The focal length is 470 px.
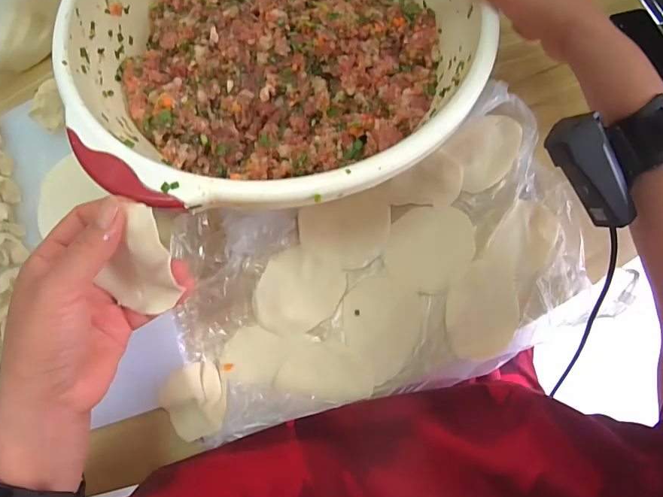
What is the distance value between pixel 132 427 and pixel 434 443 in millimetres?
229

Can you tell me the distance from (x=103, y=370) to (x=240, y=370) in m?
0.12

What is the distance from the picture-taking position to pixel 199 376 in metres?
0.32

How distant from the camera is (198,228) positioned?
1.129 feet

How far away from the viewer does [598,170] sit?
0.24 metres

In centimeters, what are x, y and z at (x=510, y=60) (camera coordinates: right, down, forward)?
(17.0, -17.4, 38.6)

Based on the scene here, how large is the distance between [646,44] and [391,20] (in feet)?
0.99

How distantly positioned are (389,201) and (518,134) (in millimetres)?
128

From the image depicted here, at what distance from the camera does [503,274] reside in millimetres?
344

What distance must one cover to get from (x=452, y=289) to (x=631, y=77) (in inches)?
7.92

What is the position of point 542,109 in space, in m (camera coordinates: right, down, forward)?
(0.194, -0.125, 0.379)

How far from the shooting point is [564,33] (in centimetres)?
23.6

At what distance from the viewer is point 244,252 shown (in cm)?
34.8

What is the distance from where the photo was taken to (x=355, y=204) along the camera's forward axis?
1.176 ft

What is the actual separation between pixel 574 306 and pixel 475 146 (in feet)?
0.51

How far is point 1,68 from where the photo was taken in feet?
1.17

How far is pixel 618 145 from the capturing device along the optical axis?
24.1 cm

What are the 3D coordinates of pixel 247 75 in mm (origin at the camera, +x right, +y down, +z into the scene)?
(-65, -139, 348)
